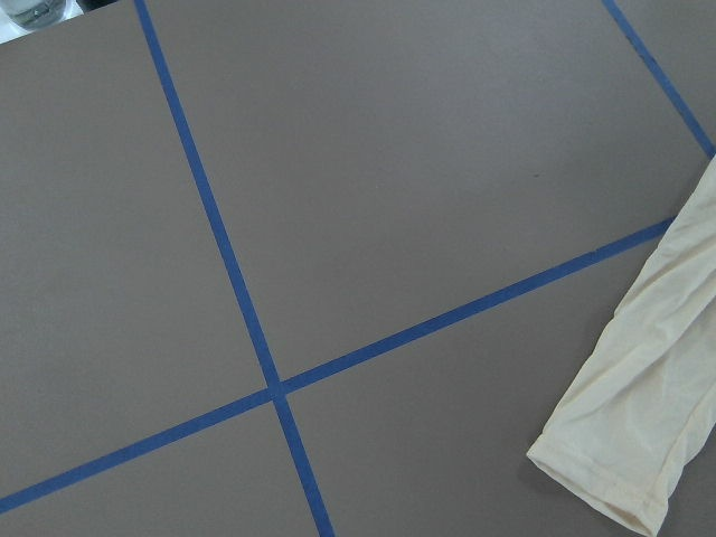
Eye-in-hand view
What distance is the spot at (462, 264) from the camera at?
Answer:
Roughly 16.2 inches.
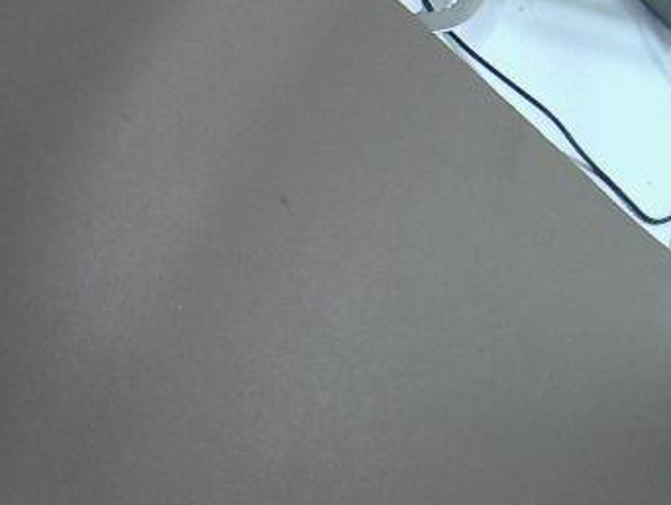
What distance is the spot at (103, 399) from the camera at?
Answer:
Roughly 9.7 inches.
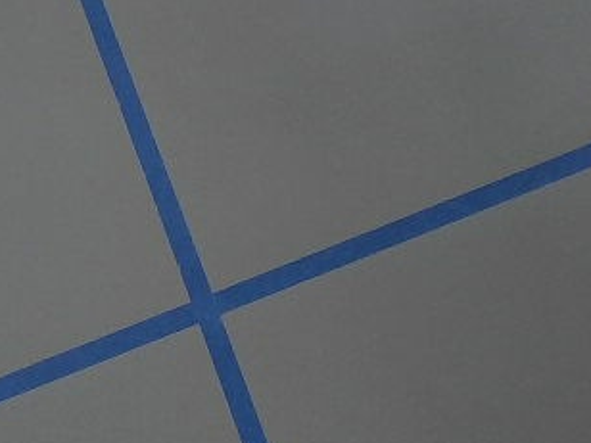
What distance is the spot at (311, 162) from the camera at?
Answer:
Roughly 15.8 inches.
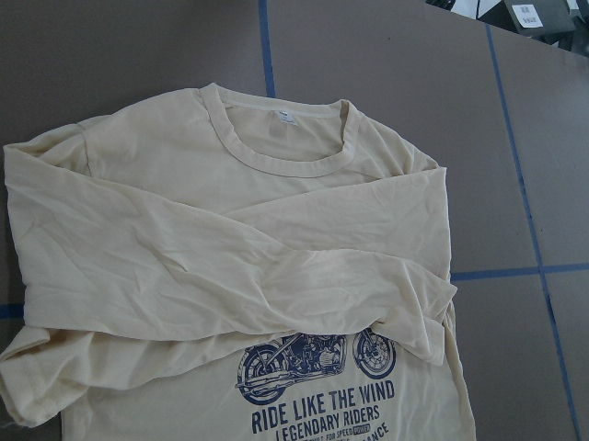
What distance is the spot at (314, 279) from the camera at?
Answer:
Roughly 16.1 inches.
